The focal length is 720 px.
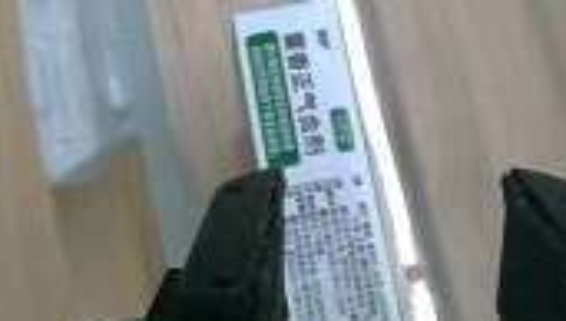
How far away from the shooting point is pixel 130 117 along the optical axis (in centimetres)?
18.9

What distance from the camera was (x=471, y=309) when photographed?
26.3 cm

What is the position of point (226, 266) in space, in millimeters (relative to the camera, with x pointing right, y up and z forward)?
(-6, -12, 79)

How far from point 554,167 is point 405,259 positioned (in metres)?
0.071

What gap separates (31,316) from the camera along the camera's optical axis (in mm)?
262

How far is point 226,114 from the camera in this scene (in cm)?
28.2

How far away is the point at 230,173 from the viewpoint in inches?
10.88

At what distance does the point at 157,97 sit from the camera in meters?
0.188

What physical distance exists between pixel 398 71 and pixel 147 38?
4.96 inches

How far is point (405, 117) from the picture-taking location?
0.925ft

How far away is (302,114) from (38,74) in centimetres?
9.4

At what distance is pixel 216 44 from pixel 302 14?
105 mm

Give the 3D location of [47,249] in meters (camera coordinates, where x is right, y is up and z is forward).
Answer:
(-0.085, -0.033, 0.268)

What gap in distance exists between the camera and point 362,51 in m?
0.289

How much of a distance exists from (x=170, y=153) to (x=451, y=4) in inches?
6.35

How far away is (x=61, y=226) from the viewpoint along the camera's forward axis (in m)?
0.270

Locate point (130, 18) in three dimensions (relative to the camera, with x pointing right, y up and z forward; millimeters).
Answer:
(-38, 36, 185)

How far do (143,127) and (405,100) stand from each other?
13.1cm
